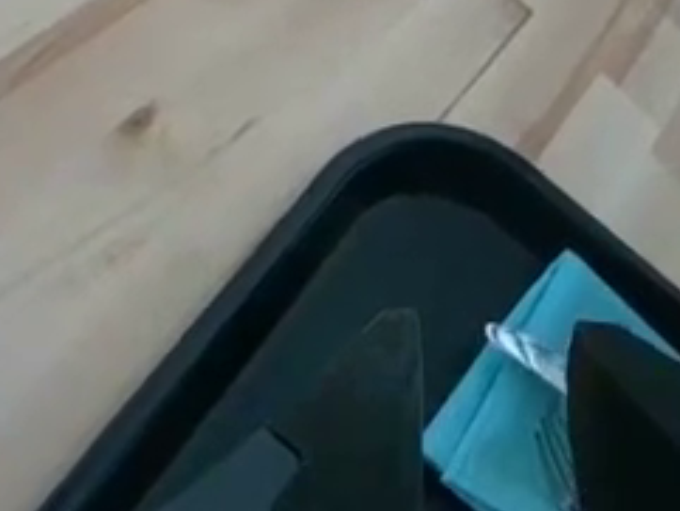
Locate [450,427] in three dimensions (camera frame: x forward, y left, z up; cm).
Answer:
(33.0, -4.0, -6.1)

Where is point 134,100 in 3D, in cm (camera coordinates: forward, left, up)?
(34.5, 7.6, 5.8)

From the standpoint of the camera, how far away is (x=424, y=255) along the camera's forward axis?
0.364 metres

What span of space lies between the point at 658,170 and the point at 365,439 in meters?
0.400

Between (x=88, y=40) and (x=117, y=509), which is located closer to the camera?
(x=117, y=509)

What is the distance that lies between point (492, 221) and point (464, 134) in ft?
0.129

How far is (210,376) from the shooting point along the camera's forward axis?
0.305 meters

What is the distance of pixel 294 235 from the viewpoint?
32.7cm

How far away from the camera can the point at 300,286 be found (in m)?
0.336

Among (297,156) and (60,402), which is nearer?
(60,402)

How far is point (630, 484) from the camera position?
0.083 m

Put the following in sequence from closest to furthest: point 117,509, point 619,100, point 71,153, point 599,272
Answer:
point 117,509 < point 71,153 < point 599,272 < point 619,100

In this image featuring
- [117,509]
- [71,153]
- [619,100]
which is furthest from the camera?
[619,100]

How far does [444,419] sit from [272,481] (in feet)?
0.884

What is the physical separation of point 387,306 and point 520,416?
64 mm

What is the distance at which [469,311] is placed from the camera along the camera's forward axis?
362mm

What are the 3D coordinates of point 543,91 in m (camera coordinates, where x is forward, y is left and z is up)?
(0.429, -0.098, 0.078)

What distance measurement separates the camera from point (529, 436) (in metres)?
0.341

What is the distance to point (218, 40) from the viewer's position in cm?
36.9

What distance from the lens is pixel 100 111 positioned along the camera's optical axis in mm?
338

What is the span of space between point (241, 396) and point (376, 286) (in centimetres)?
6.8

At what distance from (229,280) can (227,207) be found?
3.8 centimetres
